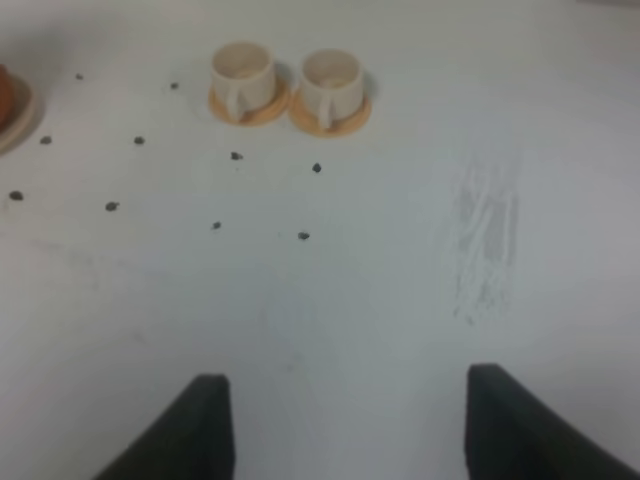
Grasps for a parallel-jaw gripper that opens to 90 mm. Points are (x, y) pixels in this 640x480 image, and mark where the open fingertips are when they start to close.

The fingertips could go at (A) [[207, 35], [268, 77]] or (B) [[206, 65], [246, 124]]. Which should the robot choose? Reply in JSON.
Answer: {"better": "B", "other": "finger_hits_object"}

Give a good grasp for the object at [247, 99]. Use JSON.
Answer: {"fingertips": [[202, 89], [287, 77]]}

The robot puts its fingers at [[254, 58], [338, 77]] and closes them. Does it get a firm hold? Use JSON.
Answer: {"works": false, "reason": "finger_hits_object"}

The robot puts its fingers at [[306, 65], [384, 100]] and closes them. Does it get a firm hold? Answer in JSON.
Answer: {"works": true}

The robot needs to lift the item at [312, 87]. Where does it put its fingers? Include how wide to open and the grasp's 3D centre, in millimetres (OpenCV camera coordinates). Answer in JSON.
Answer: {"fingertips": [[288, 104], [373, 85]], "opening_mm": 78, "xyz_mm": [12, -131, 532]}

